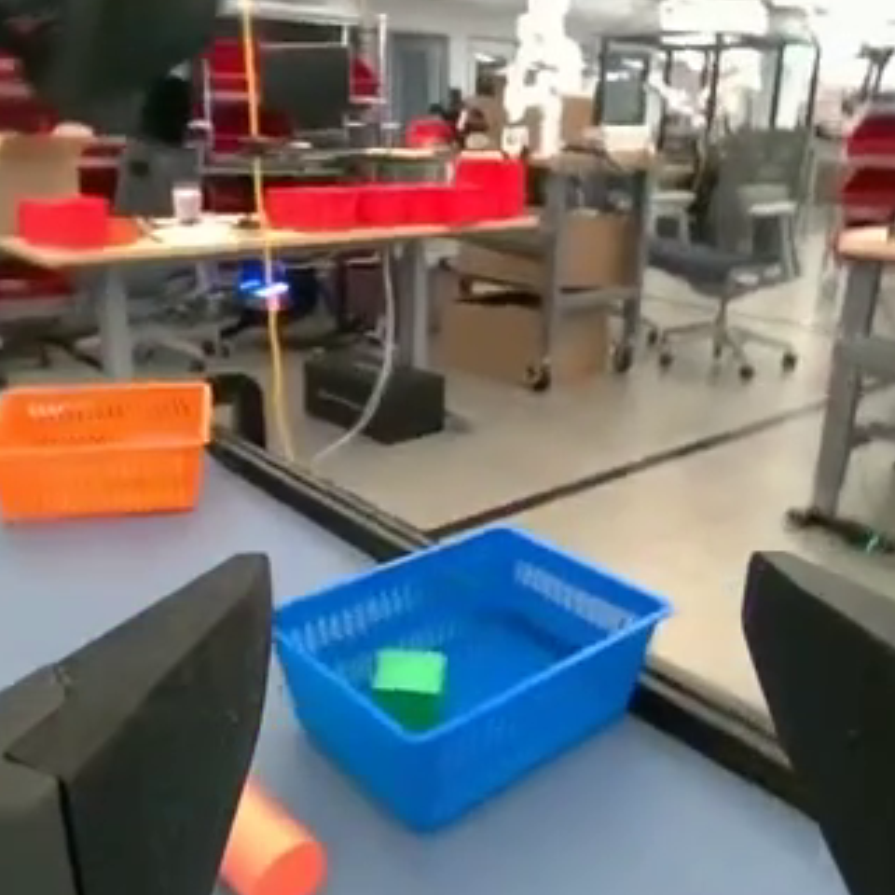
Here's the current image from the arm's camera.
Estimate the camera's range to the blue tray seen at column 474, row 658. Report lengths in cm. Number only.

44.8

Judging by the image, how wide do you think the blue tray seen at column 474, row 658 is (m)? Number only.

0.166

